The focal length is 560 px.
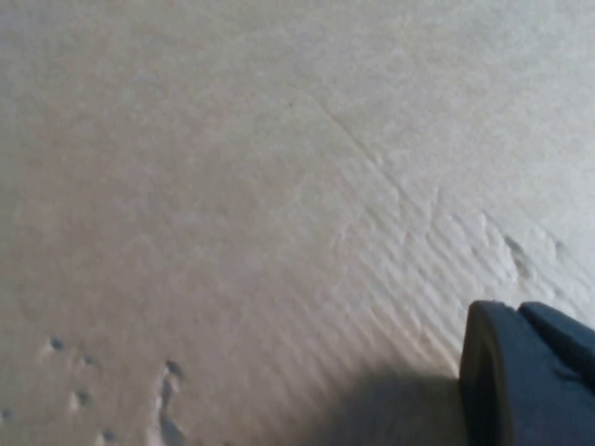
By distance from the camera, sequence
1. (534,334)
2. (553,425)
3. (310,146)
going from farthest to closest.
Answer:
(310,146) → (534,334) → (553,425)

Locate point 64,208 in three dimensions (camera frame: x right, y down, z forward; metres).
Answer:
(-0.049, -0.005, 0.123)

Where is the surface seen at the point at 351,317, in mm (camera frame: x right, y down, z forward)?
(13, 19, 124)

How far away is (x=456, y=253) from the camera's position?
0.138 m

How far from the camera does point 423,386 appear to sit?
0.118 meters

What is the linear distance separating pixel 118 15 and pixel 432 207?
0.100 meters

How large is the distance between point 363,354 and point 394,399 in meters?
0.011

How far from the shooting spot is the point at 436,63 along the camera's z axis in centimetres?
17.4

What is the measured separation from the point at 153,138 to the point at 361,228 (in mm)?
55

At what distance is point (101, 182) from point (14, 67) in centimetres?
4.1

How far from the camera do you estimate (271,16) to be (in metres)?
0.170

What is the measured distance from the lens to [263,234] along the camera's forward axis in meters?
0.130

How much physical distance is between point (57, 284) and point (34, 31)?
0.074 metres

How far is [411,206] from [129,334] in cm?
7.4

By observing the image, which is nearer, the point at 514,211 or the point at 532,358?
the point at 532,358

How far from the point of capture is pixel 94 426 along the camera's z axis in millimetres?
103

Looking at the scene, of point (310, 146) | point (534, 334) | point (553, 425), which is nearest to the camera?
point (553, 425)

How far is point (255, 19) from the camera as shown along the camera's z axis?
168mm

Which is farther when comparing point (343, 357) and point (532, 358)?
point (343, 357)

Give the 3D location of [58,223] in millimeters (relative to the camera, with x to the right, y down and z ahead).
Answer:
(-50, -2, 121)

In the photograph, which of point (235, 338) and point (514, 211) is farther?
point (514, 211)

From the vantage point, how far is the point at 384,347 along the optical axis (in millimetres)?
122

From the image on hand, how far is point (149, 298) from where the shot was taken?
0.116 meters
